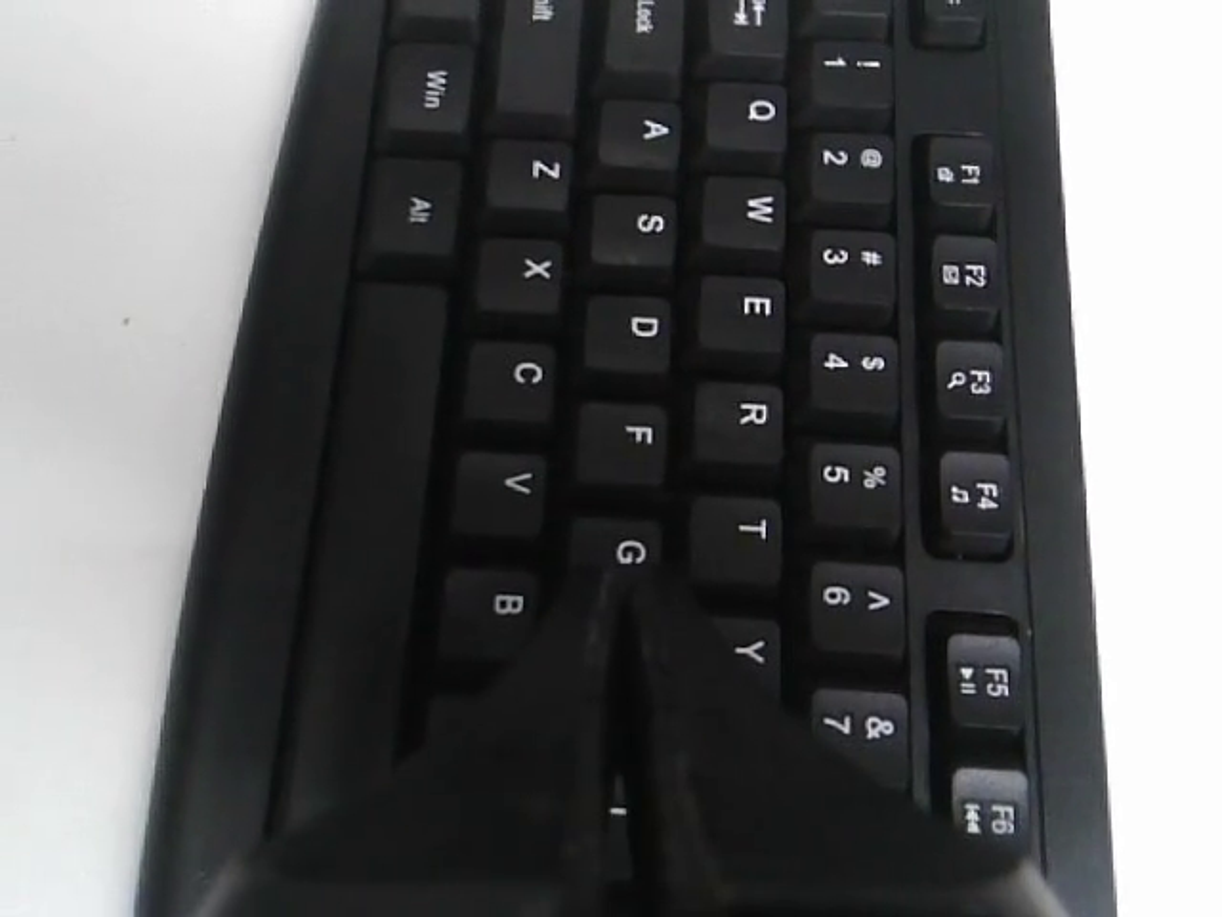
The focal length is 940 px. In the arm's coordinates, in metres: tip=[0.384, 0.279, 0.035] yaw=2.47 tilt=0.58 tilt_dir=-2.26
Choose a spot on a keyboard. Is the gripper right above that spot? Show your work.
Keyboard: pixel (690, 287)
Going straight down, the gripper lands at: (614, 677)
Offset right in the image ≈ 0.012 m
Offset up in the image ≈ 0.065 m
Image right, in the arm's axes = (cos(yaw), sin(yaw)) = (cos(2.47), sin(2.47)) = (-0.783, 0.622)
Image up, in the arm's axes = (-sin(yaw), cos(yaw)) = (-0.622, -0.783)
Move = offset right * image right + offset up * image up = 0.012 * (-0.783, 0.622) + 0.065 * (-0.622, -0.783) = (-0.050, -0.043) m
Goal = tip + move = (0.384, 0.279) + (-0.050, -0.043) = (0.334, 0.236) m
Length of the move = sqrt((-0.050)^2 + (-0.043)^2) = 0.066 m
Lined up (within 0.02 m)? 0.066 >= 0.02, so no
